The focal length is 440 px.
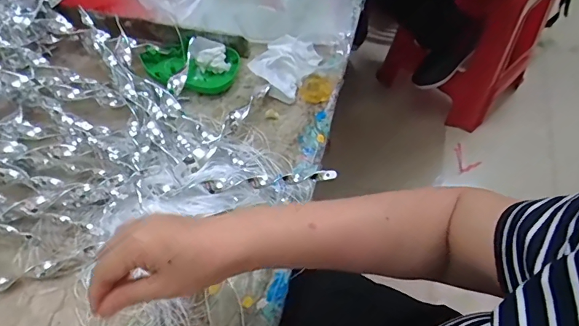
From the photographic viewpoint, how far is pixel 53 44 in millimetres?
634

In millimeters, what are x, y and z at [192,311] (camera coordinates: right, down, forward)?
(-96, 146, 435)

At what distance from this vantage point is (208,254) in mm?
338

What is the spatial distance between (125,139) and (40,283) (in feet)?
0.603

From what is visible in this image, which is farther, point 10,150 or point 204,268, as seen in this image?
point 10,150

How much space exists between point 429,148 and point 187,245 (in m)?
1.315

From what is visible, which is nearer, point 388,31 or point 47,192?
point 47,192

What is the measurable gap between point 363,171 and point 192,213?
1.293 metres

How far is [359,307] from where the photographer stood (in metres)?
0.495

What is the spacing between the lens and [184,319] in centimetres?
43.0

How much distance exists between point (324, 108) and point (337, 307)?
255 millimetres

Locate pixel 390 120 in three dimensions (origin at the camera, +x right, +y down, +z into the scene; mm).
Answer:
(353, -147, 1537)

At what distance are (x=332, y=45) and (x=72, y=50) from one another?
38.5 centimetres

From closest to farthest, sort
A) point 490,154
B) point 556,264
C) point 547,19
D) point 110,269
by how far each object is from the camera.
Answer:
point 556,264
point 110,269
point 490,154
point 547,19

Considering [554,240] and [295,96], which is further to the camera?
[295,96]

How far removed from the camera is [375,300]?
489mm

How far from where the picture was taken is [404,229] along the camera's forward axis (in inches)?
14.24

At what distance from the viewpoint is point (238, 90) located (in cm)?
61.1

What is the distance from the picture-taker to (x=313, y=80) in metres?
0.606

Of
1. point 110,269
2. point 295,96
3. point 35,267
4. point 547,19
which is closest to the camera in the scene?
point 110,269

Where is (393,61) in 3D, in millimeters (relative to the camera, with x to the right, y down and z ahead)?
(319, -311, 1356)

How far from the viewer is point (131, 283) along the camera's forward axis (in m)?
0.340

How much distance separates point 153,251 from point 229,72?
0.353 meters
